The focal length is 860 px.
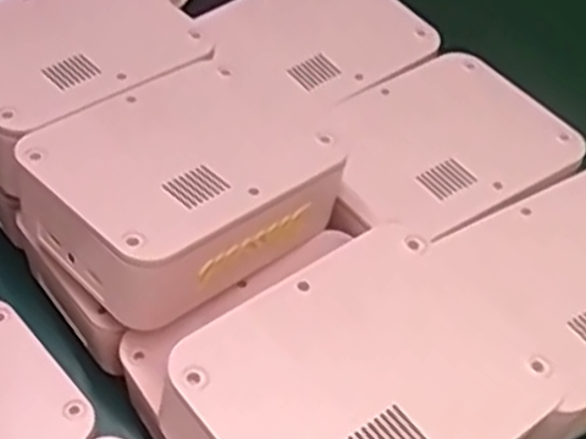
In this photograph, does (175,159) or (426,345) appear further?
(175,159)

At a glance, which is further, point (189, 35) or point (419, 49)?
point (419, 49)

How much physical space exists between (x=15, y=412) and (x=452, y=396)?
18.8 centimetres

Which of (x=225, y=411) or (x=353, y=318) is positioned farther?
(x=353, y=318)

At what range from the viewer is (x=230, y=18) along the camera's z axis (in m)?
0.485

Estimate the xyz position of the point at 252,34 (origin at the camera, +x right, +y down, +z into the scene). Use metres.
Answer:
(-0.023, -0.099, 0.475)

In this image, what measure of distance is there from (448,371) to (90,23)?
0.255 metres

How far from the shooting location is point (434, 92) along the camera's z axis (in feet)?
1.557

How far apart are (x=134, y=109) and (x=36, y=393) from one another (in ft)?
0.452

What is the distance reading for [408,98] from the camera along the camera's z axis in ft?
1.543

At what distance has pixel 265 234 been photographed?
0.374m

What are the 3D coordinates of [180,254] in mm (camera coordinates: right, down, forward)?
(-45, 14, 338)

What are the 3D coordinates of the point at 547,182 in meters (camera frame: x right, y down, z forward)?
(0.120, -0.017, 0.434)

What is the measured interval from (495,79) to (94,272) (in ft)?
0.812

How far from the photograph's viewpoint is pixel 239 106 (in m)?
0.414

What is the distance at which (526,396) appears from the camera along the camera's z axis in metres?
0.321

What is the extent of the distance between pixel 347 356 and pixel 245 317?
1.56 inches

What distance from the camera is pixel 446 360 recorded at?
326 millimetres

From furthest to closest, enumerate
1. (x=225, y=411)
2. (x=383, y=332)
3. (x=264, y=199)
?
(x=264, y=199) → (x=383, y=332) → (x=225, y=411)

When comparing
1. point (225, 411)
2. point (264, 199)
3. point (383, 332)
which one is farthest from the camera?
point (264, 199)

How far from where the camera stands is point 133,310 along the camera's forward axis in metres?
0.346

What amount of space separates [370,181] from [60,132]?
14.7 centimetres

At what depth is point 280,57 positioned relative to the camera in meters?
0.470
